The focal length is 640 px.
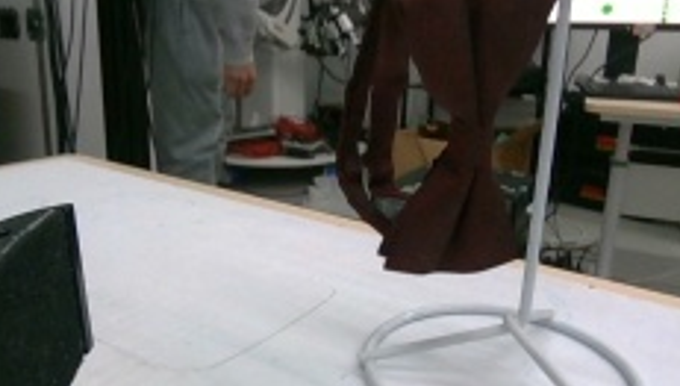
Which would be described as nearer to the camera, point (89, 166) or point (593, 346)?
point (593, 346)

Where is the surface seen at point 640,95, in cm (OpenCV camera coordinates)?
(66.7, -21.6, 144.4)

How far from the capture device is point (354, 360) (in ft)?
1.077

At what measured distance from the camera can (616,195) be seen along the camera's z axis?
1.747 meters

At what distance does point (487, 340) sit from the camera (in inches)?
13.88

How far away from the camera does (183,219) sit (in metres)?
0.541

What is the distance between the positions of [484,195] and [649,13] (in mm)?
1573

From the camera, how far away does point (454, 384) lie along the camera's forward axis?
1.012ft

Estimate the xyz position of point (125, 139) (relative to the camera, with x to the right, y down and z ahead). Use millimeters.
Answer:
(-510, -125, 1503)

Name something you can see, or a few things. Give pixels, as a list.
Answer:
- bow tie [448, 101]

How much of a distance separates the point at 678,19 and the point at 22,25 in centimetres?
196.7

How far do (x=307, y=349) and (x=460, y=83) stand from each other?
0.557 feet

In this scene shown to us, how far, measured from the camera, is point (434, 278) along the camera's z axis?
0.435 metres

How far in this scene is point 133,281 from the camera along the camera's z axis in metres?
0.409

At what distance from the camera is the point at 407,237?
0.862ft

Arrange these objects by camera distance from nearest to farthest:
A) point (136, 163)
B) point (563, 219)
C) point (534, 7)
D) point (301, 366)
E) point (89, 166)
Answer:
1. point (534, 7)
2. point (301, 366)
3. point (89, 166)
4. point (136, 163)
5. point (563, 219)

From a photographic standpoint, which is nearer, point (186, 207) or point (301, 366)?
point (301, 366)

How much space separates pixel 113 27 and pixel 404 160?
1.609 meters
